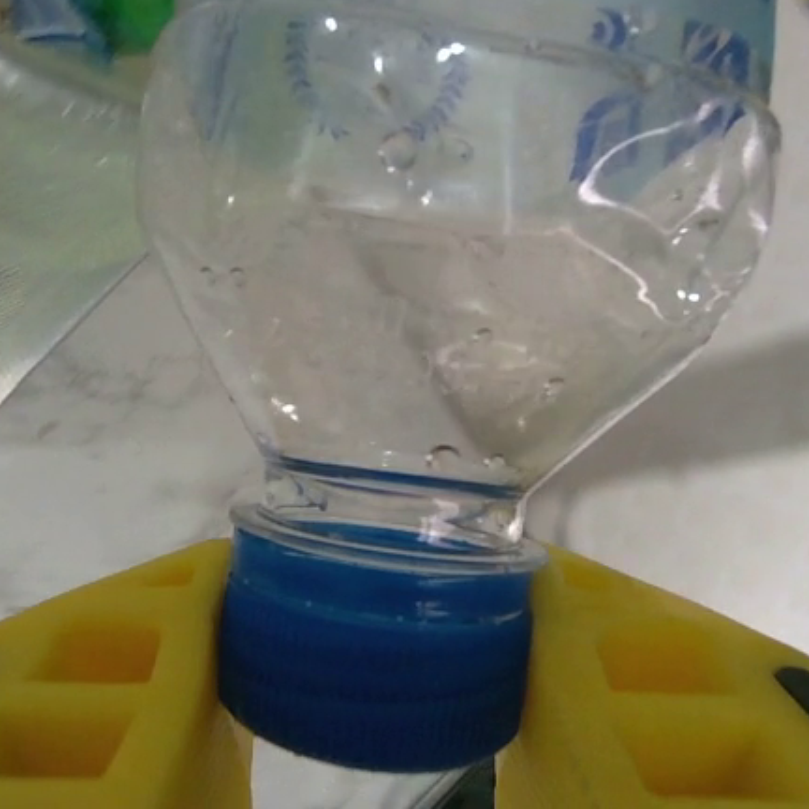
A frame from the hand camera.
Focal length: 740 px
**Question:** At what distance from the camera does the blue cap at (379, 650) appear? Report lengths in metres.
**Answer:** Approx. 0.063 m

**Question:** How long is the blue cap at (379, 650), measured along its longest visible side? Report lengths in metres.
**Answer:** Approx. 0.030 m

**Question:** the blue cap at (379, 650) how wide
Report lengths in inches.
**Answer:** Approx. 0.6 in

